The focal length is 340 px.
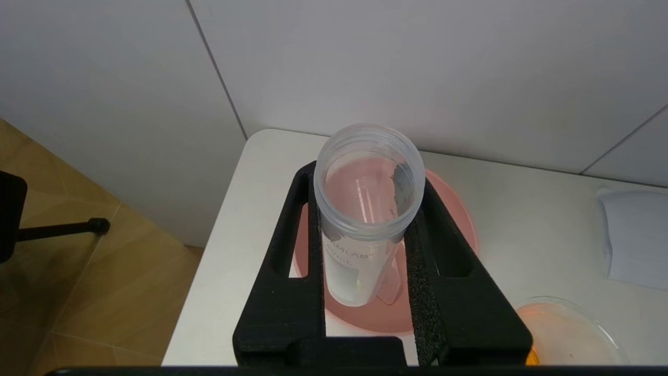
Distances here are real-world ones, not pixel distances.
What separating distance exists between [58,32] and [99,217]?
113.6 cm

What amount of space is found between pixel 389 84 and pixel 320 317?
278 millimetres

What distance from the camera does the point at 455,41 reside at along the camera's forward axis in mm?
260

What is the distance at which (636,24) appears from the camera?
0.732 ft

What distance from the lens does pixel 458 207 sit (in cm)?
28.2

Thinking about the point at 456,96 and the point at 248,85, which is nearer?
the point at 456,96

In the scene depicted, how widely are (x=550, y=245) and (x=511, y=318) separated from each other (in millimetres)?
331

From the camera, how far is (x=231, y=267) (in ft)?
1.129

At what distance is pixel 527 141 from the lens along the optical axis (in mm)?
347

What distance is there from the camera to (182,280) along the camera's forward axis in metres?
1.121

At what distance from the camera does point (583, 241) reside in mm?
339

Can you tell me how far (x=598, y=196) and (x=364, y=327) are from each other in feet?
0.970

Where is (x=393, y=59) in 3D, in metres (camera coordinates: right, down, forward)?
(0.054, -0.108, 0.286)

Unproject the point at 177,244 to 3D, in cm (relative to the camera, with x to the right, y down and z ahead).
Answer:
(-53.9, 20.6, 117.7)

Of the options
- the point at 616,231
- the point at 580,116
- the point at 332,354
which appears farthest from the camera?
the point at 616,231

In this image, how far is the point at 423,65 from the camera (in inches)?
11.28

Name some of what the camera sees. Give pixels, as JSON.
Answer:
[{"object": "pink bowl", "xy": [454, 209]}, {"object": "emptied test tube", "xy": [366, 219]}]

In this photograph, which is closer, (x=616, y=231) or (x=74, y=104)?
(x=616, y=231)
